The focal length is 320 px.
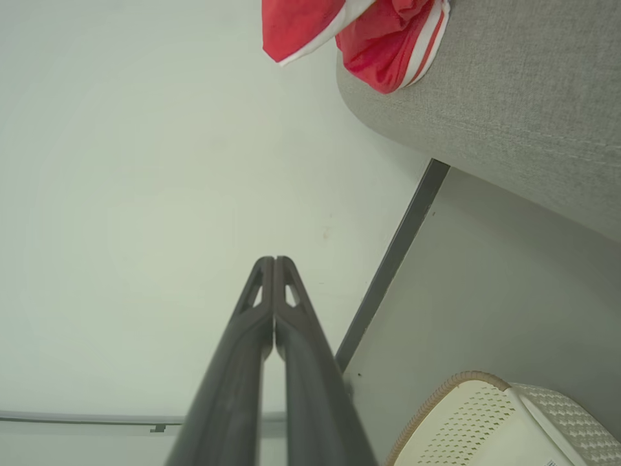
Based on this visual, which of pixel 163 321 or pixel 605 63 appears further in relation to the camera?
pixel 163 321

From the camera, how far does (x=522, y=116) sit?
0.182m

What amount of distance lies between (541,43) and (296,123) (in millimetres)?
428

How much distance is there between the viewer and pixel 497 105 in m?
0.196

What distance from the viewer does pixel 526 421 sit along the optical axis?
0.308m

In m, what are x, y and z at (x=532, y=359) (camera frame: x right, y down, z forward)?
(0.325, 0.184, 0.458)

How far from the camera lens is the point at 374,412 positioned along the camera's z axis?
0.746 meters

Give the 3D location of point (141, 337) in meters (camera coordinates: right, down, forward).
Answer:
(-0.390, 0.240, 0.688)

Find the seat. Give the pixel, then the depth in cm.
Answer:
[553,130], 16.8 cm

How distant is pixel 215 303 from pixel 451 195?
1.810 feet

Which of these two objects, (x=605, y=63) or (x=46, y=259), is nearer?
(x=605, y=63)

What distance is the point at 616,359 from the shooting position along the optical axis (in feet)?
1.212

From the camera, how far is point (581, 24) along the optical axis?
0.147m

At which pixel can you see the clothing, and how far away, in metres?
(378, 39), 0.255 metres

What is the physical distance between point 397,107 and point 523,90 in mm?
141

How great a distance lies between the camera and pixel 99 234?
22.06 inches

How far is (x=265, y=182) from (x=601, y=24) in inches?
19.71

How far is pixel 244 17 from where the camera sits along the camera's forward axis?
0.467 metres

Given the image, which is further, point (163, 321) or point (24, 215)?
point (163, 321)
